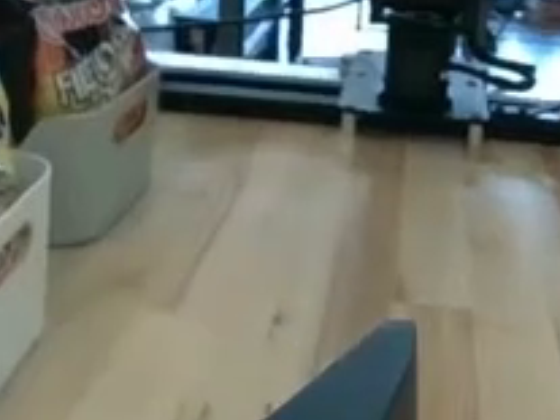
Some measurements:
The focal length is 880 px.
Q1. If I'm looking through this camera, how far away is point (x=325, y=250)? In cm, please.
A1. Depth: 53.8 centimeters.

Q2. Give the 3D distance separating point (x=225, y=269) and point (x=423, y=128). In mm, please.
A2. ~288 millimeters

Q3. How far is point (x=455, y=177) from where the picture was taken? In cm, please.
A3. Estimated at 66.0 centimeters.

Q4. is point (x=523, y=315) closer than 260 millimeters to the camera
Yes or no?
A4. no

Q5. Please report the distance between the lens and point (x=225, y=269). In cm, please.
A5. 51.4 centimeters or so.

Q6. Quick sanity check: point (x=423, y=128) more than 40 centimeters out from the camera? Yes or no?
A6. yes

